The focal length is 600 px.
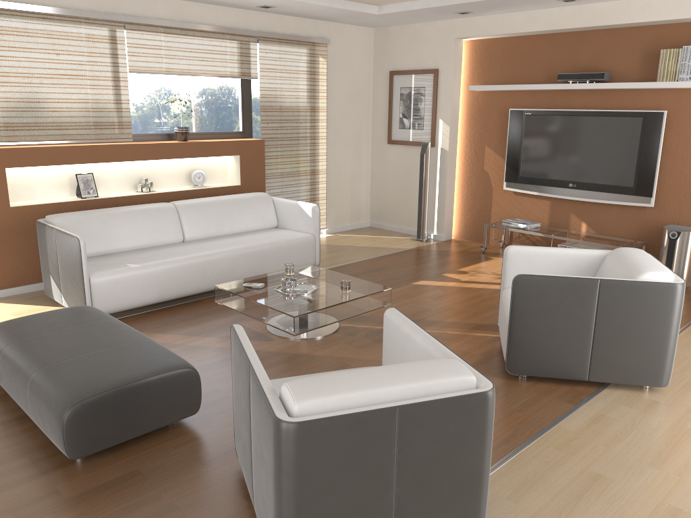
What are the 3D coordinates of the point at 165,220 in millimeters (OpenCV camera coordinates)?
(-1563, -337, 5201)

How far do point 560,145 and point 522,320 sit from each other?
3.37 m

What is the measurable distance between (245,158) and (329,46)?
5.89 feet

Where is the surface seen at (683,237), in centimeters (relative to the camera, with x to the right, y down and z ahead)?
(297, -19, 525)

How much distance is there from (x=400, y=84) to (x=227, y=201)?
2894mm

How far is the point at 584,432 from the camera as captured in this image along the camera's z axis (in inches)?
117

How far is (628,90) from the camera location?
568 cm

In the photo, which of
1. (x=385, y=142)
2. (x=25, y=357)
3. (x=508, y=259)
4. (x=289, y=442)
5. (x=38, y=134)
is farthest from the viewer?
(x=385, y=142)

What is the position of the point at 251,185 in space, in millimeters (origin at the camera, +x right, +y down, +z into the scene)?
(-1019, -800, 6477)

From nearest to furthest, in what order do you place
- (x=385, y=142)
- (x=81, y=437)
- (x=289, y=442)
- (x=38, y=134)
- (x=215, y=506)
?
(x=289, y=442) → (x=215, y=506) → (x=81, y=437) → (x=38, y=134) → (x=385, y=142)

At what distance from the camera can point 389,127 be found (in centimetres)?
752

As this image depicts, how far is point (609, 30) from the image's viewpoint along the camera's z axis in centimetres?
572

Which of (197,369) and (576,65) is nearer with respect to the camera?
(197,369)

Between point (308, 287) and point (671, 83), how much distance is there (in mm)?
3702

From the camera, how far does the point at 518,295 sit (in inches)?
133

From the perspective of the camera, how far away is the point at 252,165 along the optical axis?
21.1 feet

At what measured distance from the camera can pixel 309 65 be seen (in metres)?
6.83

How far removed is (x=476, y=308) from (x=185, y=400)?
2.63 metres

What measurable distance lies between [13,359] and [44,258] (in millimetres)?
1890

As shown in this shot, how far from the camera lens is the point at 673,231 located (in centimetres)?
529

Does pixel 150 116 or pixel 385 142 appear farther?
pixel 385 142

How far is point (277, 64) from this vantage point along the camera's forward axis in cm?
652

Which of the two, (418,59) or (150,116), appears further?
(418,59)
